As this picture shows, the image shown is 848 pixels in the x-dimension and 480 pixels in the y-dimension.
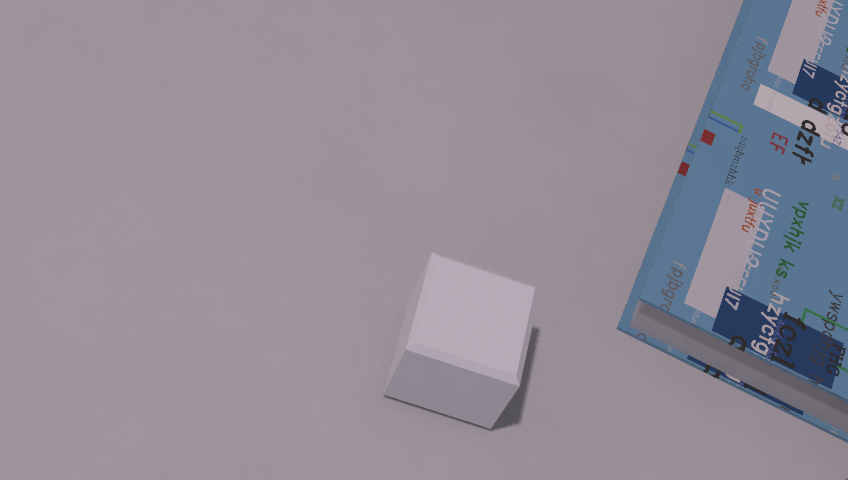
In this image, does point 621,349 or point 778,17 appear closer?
point 621,349

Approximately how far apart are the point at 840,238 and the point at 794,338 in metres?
0.030

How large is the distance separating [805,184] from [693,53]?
0.162 ft

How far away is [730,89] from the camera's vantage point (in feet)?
1.074

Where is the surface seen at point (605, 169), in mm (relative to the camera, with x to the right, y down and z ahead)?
(41, -16, 325)

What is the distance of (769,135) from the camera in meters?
0.323

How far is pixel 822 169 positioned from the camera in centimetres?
32.1

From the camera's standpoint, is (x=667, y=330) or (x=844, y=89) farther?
(x=844, y=89)

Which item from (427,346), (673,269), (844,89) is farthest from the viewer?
(844,89)

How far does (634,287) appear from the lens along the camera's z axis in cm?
30.9

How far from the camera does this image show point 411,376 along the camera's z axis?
0.273 metres

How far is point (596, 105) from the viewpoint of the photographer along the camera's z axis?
334 mm

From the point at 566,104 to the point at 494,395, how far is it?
88 mm

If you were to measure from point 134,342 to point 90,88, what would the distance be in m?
0.060

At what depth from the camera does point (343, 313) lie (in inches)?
11.41

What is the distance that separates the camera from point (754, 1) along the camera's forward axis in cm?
34.4

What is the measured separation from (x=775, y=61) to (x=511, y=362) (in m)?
0.114

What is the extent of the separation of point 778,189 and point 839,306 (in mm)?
30

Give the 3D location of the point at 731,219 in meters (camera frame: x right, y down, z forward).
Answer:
(0.066, -0.004, 0.308)

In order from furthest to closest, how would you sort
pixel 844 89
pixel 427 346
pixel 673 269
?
pixel 844 89 > pixel 673 269 > pixel 427 346

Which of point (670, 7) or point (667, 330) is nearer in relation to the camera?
point (667, 330)

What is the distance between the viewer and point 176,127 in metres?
0.303

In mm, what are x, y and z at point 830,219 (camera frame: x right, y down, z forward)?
(89, -4, 314)
